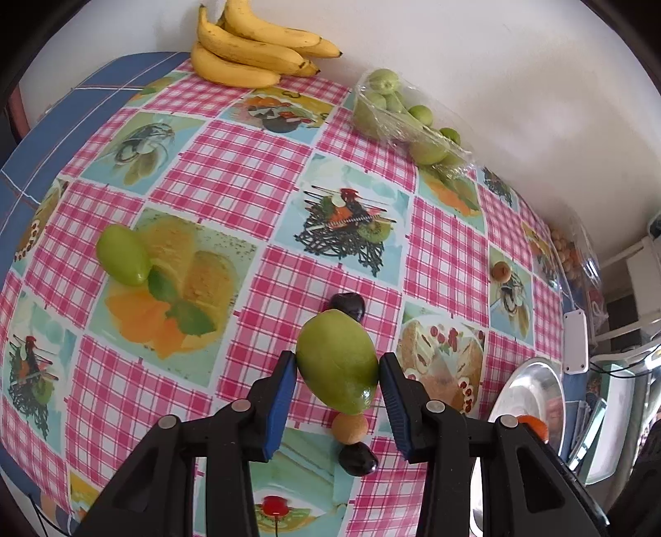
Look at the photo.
How far off is the tabletop near <231, 165> from whoever took this picture?
Options: 9.9 cm | 20.4 cm
20.4 cm
What's the additional depth of the spot at <265, 77> compared with the green fruit near <337, 362>?
Options: 13.1 cm | 6.7 cm
13.1 cm
Determine whether the spot at <383, 312> or the spot at <431, 102> is closer to the camera.
Options: the spot at <431, 102> | the spot at <383, 312>
the spot at <383, 312>
is the spot at <467, 446> nearer to camera compared to the spot at <387, 347>
Options: No | Yes
Yes
Find the distance between the spot at <257, 318> and the camera.
Options: 3.9 cm | 37.3 cm | 17.6 cm | 8.3 cm
17.6 cm
Please tell me the depth of the spot at <188, 320> as seen from the camera.
Options: 32.6 cm | 15.8 cm
15.8 cm
